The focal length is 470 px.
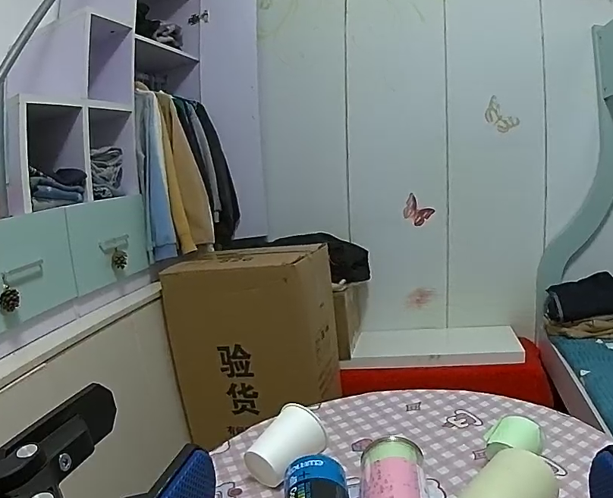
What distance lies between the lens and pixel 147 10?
1.558 metres

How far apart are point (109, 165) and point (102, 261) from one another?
1.070 ft

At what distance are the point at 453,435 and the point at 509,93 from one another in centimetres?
154.6

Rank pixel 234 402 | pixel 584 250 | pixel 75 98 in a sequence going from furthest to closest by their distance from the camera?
pixel 584 250
pixel 234 402
pixel 75 98

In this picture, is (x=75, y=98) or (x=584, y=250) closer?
(x=75, y=98)

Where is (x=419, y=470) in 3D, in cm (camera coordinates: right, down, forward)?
(10.2, 20.8, 39.7)

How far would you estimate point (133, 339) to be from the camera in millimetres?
1217

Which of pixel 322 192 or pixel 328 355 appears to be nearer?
pixel 328 355

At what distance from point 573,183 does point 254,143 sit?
1296mm

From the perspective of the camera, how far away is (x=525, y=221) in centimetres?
173.3

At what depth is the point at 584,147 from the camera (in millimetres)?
1622

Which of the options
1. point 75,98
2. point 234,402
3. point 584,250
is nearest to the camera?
point 75,98

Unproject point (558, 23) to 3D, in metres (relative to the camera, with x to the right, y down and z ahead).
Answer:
(0.969, -0.980, 1.573)

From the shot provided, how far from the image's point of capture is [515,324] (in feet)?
5.905

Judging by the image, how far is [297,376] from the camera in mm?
1275

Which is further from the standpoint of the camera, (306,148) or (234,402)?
(306,148)

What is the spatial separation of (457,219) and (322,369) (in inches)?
33.90

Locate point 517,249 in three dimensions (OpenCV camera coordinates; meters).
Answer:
(0.842, -0.015, 1.758)

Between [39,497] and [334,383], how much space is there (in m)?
1.449

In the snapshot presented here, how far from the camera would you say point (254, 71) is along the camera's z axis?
1.821m

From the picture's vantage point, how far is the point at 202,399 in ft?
4.496

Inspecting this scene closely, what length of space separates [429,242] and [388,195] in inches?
9.82

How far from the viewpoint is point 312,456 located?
441mm
